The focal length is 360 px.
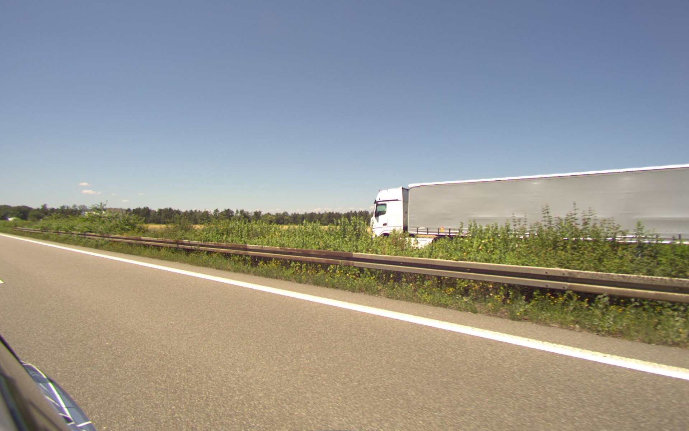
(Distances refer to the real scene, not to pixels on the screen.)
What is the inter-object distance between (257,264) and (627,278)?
386 inches

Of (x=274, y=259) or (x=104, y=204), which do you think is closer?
(x=274, y=259)

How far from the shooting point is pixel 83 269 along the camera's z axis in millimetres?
10928

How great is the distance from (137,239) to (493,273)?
49.6ft

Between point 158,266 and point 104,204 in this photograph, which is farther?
point 104,204

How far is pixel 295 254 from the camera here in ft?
29.8

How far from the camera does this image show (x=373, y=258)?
7.41 meters

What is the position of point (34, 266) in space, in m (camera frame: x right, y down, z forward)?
(-10.04, 1.67, 11.83)

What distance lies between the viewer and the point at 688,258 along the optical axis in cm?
516

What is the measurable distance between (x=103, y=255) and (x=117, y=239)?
9.61 feet

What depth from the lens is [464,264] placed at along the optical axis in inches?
242

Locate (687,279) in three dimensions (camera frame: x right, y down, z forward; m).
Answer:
(4.24, 0.77, 4.35)

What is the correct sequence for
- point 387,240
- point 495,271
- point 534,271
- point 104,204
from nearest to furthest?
point 534,271, point 495,271, point 387,240, point 104,204

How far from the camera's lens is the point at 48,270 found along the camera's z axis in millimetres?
10849

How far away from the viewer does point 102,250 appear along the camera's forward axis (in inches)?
700

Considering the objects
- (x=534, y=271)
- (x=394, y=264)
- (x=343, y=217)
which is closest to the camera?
(x=534, y=271)

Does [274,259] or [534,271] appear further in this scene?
[274,259]

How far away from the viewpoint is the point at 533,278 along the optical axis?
5.47 meters

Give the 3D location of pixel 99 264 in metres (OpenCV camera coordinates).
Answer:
(-8.04, 1.65, 12.02)

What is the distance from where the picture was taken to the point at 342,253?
7.95 metres

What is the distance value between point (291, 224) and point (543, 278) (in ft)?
27.0

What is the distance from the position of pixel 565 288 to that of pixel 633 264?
102 centimetres

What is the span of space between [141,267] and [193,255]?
165cm
